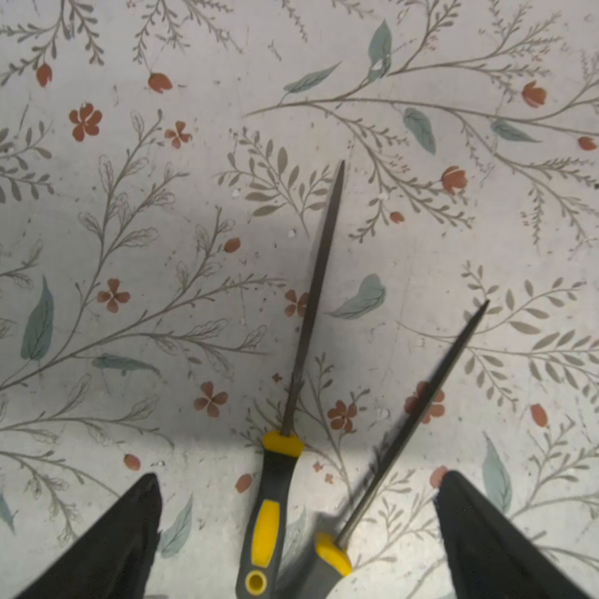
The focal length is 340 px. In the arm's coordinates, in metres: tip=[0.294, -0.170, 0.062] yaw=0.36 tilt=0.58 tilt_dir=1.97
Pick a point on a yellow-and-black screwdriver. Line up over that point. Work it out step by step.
Yellow-and-black screwdriver: at (284, 448)
Going straight down, the gripper lands at: (299, 447)
Offset right in the picture ~ -0.006 m
Offset up in the picture ~ 0.000 m
Picture right, in the arm's axes = (cos(yaw), sin(yaw)) = (cos(0.36), sin(0.36)) = (0.936, 0.352)
Picture up, in the arm's axes = (-sin(yaw), cos(yaw)) = (-0.352, 0.936)
Move = offset right * picture right + offset up * picture up = -0.006 * (0.936, 0.352) + 0.000 * (-0.352, 0.936) = (-0.006, -0.002) m
Target = tip + move = (0.294, -0.170) + (-0.006, -0.002) = (0.288, -0.172) m
Distance to move = sqrt((-0.006)**2 + (-0.002)**2) = 0.006 m
Lined up to begin with (within 0.02 m)? 0.006 < 0.02, so yes
